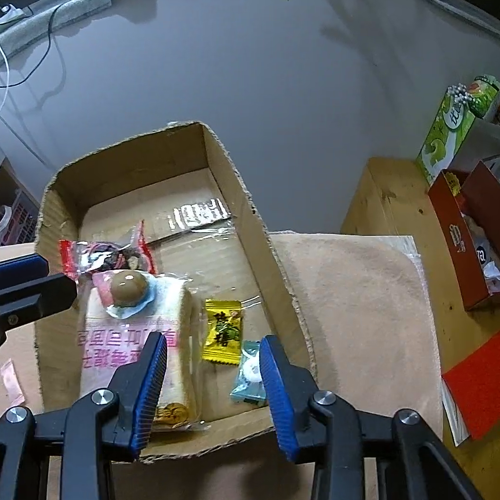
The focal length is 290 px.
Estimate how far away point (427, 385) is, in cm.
17.4
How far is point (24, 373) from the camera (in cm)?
22.9
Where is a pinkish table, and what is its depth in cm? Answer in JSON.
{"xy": [346, 291], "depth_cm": 22.5}
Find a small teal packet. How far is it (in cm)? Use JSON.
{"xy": [249, 372], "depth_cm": 19.7}
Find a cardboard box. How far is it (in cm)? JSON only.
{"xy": [259, 234], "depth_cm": 20.0}
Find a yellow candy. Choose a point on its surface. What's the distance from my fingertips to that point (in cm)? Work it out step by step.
Where the fingertips would meet: pixel (212, 348), depth ≈ 12.9 cm
Yellow candy: pixel (221, 331), depth ≈ 20.8 cm
Forward = object depth - fingertip depth = 20.8 - 12.9 = 7.9 cm
Right of the fingertips ≈ 0.7 cm
Down from the fingertips ≈ 1.0 cm
Total distance = √(forward² + right² + down²) = √(7.9² + 0.7² + 1.0²) = 8.0 cm
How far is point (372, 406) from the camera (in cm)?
18.1
